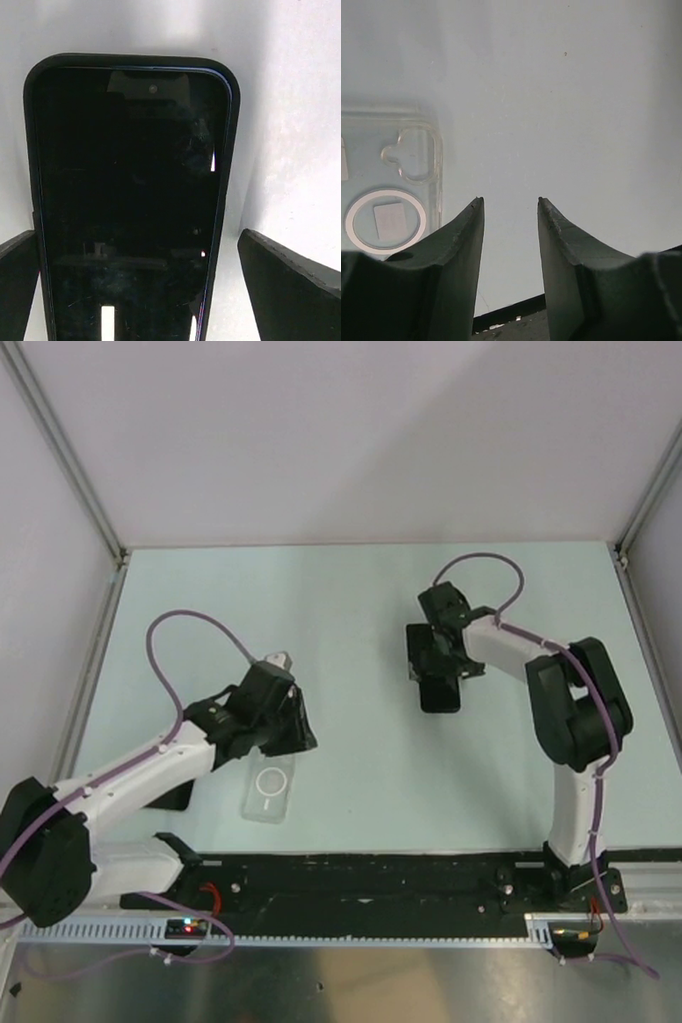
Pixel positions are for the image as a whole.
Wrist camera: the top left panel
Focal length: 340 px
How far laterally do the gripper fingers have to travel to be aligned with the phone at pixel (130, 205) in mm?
3 mm left.
